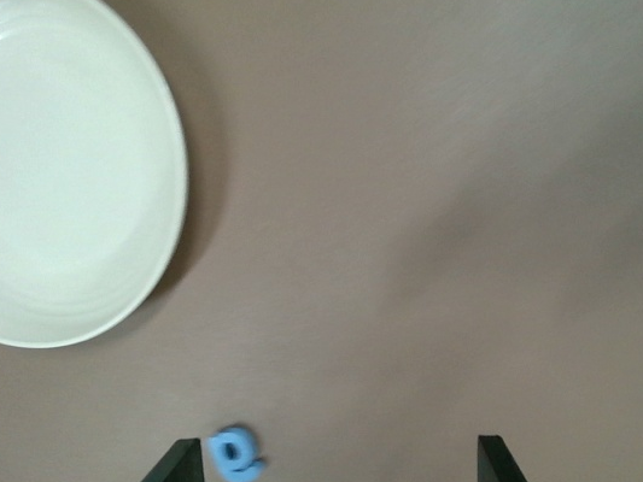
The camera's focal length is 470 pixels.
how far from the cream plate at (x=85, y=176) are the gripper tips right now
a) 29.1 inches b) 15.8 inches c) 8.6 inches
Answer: c)
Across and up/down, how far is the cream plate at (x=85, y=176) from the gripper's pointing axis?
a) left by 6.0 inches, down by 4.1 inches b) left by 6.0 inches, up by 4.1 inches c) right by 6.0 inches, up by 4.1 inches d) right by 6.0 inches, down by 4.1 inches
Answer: b)
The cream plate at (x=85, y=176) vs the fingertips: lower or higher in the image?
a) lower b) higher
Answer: b)
